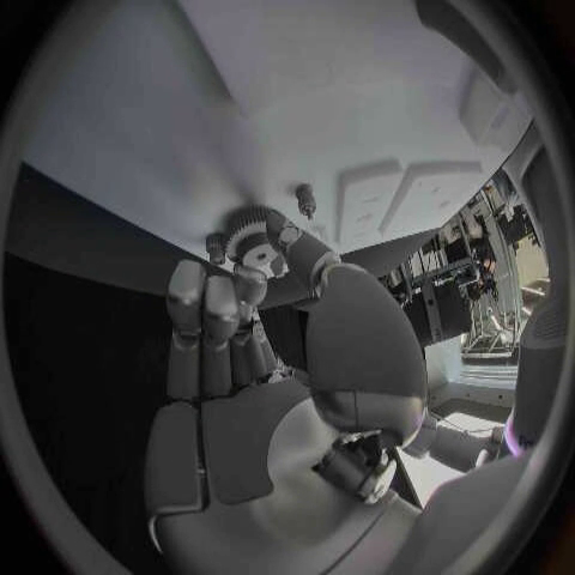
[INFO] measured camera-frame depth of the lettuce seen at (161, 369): No lettuce visible.
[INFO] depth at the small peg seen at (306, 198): 108 mm.
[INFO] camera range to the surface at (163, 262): 172 mm.
